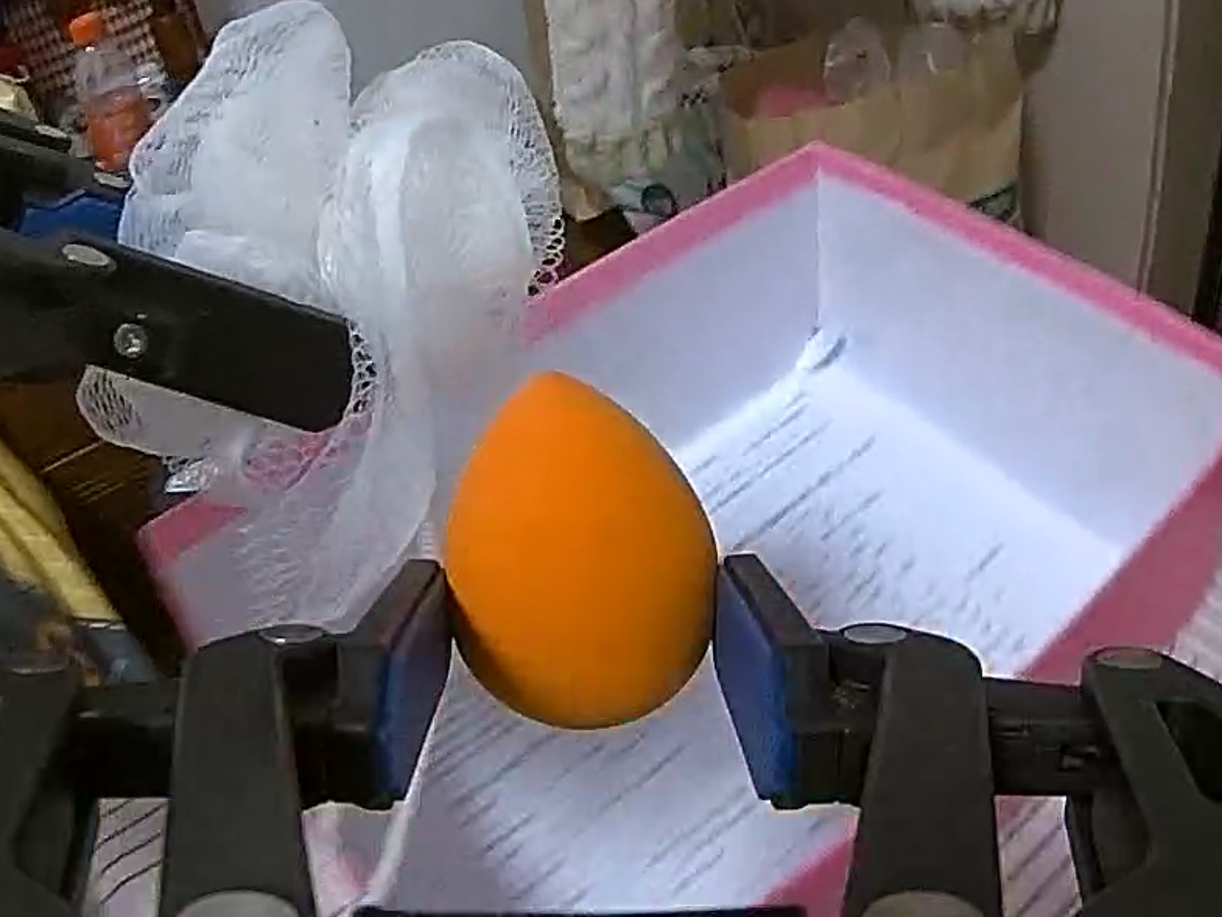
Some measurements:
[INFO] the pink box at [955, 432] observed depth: 17 inches
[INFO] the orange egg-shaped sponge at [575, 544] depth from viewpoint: 5 inches
